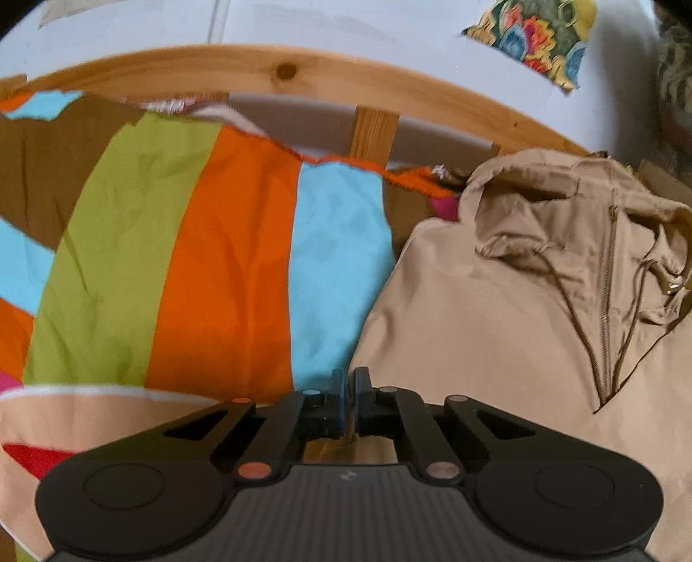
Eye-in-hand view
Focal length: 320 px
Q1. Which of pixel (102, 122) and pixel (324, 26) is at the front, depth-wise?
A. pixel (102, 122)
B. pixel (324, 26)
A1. A

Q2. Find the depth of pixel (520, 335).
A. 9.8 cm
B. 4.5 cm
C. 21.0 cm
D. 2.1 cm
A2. C

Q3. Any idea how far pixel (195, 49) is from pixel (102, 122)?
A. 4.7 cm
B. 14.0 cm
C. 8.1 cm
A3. B

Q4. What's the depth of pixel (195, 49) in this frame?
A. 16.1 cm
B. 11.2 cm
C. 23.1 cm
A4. C

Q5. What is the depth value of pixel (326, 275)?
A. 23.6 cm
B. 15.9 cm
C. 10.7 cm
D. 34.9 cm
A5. A

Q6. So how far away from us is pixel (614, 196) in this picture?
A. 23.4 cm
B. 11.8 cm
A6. A

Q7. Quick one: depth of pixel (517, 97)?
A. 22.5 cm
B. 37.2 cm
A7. B

